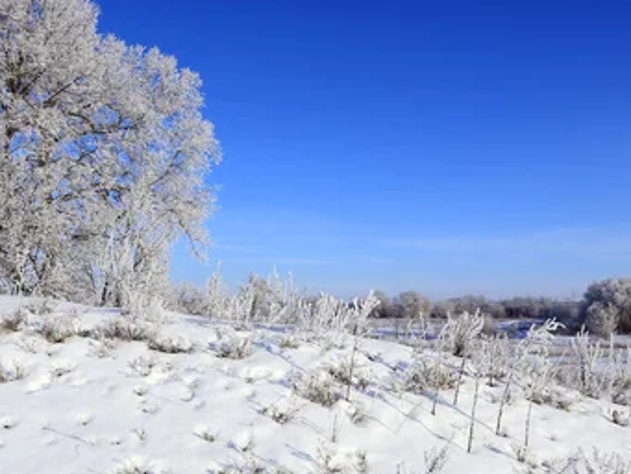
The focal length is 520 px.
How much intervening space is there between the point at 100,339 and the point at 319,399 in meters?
2.75

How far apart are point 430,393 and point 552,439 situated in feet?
3.61

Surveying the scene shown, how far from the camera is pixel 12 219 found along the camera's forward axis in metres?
12.1

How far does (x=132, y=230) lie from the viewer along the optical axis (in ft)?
41.3

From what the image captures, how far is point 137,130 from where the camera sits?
15.1 meters

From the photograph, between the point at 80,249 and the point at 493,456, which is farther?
the point at 80,249

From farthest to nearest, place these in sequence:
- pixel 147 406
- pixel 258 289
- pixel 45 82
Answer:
pixel 45 82 → pixel 258 289 → pixel 147 406

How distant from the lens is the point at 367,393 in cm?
536

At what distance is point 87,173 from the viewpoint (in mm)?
13557

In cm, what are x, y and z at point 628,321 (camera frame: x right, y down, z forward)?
(2662, 734, 5084)

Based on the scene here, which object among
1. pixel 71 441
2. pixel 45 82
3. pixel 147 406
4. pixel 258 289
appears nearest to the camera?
pixel 71 441

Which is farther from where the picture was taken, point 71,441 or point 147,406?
point 147,406

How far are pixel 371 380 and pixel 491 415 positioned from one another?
1.16 m

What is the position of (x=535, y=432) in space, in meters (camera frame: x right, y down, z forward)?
(2.02, 1.84, 5.36)

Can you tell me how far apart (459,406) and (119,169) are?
479 inches

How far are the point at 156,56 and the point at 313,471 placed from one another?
50.6ft

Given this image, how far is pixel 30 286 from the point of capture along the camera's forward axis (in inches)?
426

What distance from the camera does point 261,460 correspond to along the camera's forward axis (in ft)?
13.0

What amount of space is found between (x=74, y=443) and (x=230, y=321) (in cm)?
382

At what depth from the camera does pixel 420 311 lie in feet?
24.1

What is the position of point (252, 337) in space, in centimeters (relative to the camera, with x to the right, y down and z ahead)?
(-83, 129, 662)

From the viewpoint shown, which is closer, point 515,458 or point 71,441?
point 71,441

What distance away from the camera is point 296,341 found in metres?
6.48
